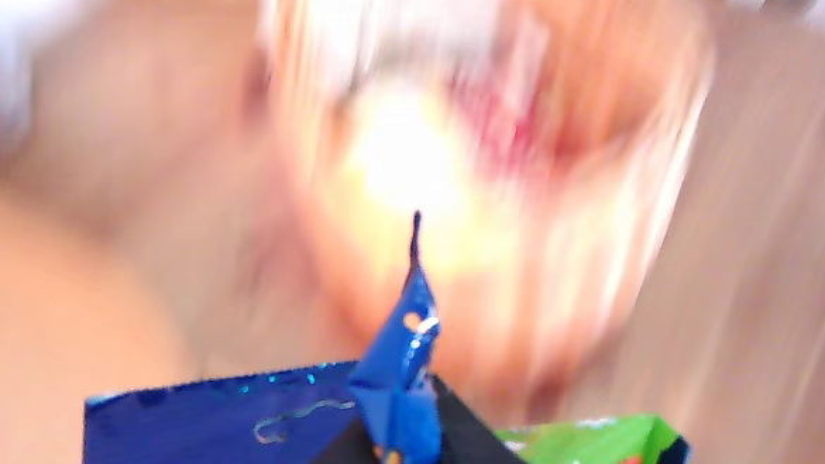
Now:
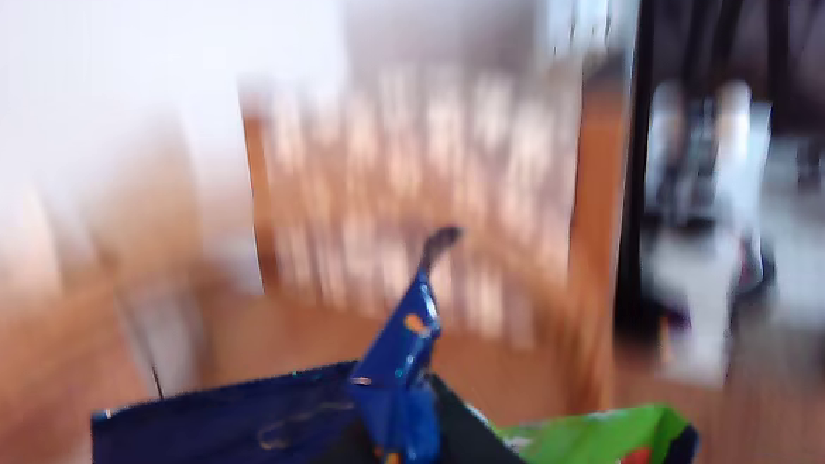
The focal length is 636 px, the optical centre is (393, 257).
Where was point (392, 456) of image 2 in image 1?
on the gripper
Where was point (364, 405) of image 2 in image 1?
on the gripper
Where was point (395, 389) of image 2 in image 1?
on the gripper
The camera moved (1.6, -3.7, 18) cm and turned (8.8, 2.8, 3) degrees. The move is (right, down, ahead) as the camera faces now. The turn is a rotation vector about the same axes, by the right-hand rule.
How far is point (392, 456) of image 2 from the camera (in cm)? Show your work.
In image 1: it moves with the camera, so can't triangulate
Depth ≈ 9.4 cm
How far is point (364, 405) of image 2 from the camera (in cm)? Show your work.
In image 1: it moves with the camera, so can't triangulate
Depth ≈ 10.5 cm
